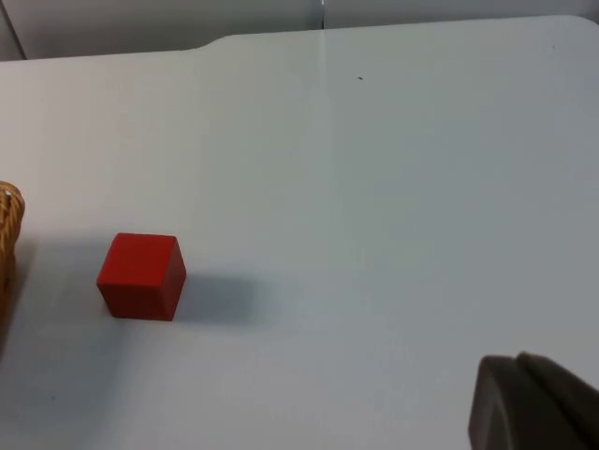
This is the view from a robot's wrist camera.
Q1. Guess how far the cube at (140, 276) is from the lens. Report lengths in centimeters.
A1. 42.8 cm.

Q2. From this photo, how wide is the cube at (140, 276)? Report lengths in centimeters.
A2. 7.0 cm.

